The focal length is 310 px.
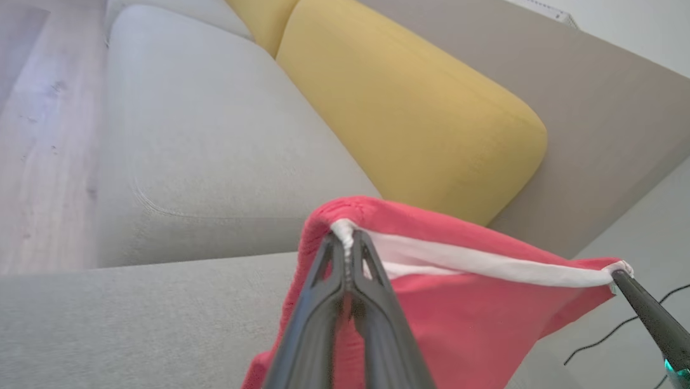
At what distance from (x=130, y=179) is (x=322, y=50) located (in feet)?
2.889

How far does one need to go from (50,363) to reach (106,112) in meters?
0.645

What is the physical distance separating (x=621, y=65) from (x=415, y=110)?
0.490 meters

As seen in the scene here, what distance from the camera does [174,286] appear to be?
13.07 inches

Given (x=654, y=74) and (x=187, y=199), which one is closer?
(x=187, y=199)

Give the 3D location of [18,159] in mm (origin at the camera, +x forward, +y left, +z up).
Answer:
(785, 859, 95)

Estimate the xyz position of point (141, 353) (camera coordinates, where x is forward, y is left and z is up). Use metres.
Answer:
(0.255, 0.176, -0.137)

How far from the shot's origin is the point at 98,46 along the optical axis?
1451 millimetres

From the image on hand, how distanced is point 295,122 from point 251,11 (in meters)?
1.182

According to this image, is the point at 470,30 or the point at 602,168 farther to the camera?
the point at 470,30

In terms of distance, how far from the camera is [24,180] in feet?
2.457

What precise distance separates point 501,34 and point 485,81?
32.8 cm

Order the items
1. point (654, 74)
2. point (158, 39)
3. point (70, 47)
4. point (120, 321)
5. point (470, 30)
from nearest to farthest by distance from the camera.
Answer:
point (120, 321) < point (654, 74) < point (158, 39) < point (470, 30) < point (70, 47)

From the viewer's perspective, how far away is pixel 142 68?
28.90 inches

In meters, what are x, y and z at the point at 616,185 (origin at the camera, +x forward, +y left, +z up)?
(0.704, -0.635, 0.021)

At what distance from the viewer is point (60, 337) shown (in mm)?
241

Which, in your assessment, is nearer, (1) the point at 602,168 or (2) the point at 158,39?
(1) the point at 602,168

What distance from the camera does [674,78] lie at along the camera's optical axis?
0.638 m

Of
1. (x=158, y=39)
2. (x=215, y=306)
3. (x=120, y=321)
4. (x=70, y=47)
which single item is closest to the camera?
(x=120, y=321)

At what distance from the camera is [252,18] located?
64.72 inches

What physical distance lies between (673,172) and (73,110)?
1.757 meters

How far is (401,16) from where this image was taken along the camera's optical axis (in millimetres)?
1296

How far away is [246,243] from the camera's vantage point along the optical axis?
0.522 m
